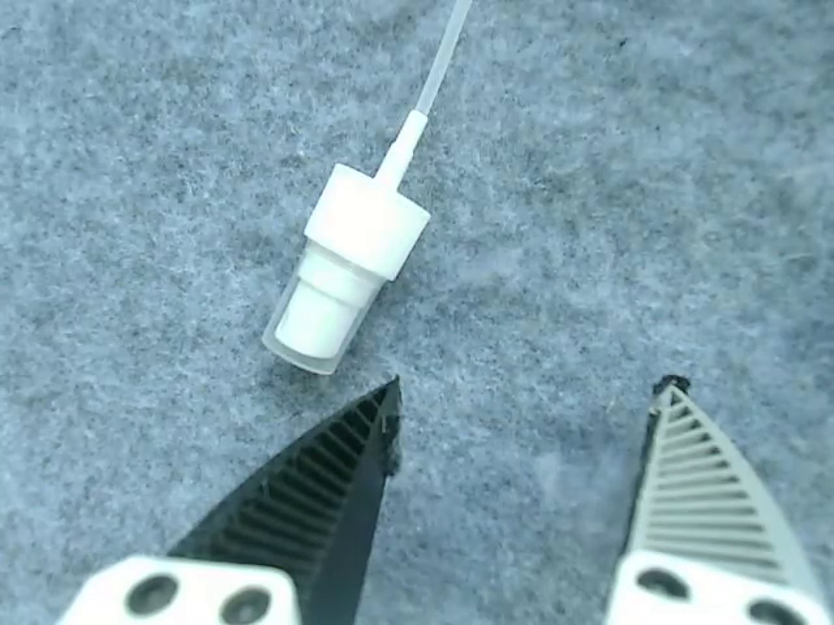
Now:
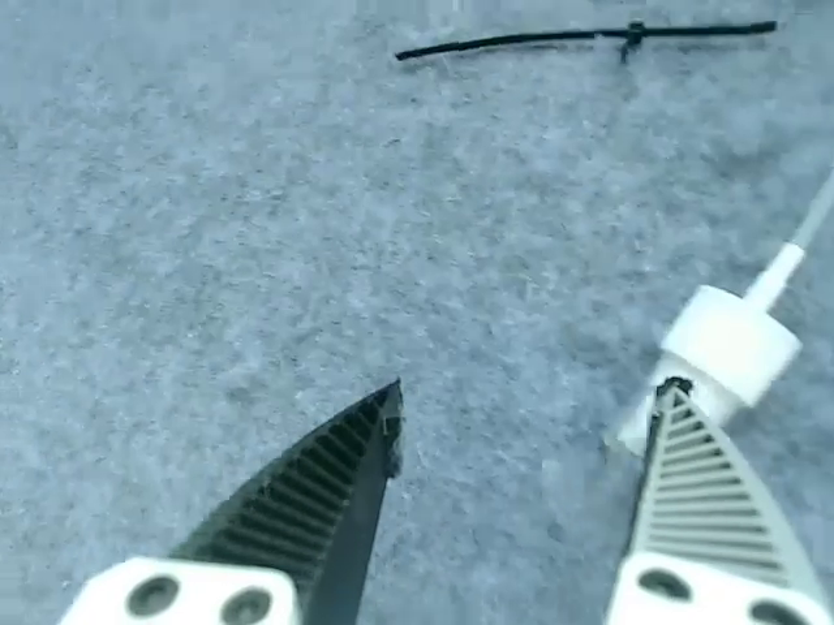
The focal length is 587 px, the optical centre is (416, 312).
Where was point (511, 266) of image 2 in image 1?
[167, 167]
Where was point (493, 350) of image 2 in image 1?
[158, 262]
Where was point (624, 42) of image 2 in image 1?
out of view
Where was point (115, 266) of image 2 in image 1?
out of view
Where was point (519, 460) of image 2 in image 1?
[202, 373]
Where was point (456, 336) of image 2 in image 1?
[118, 253]
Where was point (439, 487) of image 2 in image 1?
[125, 419]
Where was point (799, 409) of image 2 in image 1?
[446, 274]
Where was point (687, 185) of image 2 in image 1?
[331, 59]
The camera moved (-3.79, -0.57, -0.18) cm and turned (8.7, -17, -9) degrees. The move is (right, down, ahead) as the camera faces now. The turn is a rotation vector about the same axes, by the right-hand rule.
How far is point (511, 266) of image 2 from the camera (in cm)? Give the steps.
Same point in image 1: (167, 167)
Lens distortion: small
Without the rotation = (167, 167) rotated by (-8.7, 17, 9) degrees = (374, 245)
Shift in x = 374 - 511 = -137 px
Pixels from centre = 374 - 416 = -42 px
Depth = (focal length · move right - pixels from centre · move ahead) / shift = (587 · (-3.79) - (-42) · (-0.18)) / (-137) = (-2224.73 - 7.56) / (-137) = -2232.29 / (-137) = 16.3 cm
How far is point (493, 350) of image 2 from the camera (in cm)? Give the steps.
Same point in image 1: (158, 262)
Lens distortion: small
Without the rotation = (158, 262) rotated by (-8.7, 17, 9) degrees = (350, 329)
Shift in x = 350 - 493 = -143 px
Pixels from centre = 350 - 416 = -66 px
Depth = (focal length · move right - pixels from centre · move ahead) / shift = (587 · (-3.79) - (-66) · (-0.18)) / (-143) = (-2224.73 - 11.88) / (-143) = -2236.61 / (-143) = 15.6 cm
